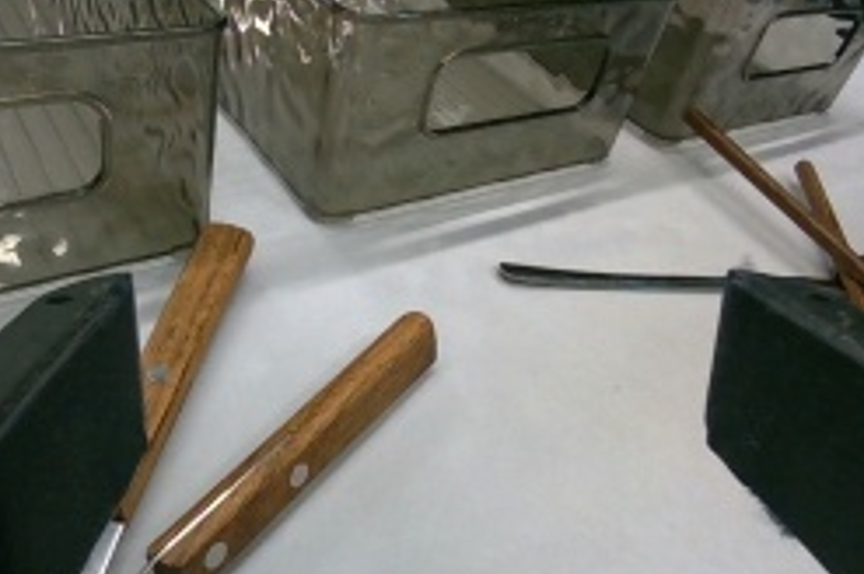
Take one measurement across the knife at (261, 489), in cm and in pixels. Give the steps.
Real size ≈ 1.4 cm
Endpoints: (239, 466), (281, 509)
Size in pixels = sqrt((281 - 239)^2 + (509 - 466)^2) = 60 px
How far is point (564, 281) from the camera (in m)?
0.262
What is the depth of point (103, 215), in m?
0.214
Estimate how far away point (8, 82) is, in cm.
17.6
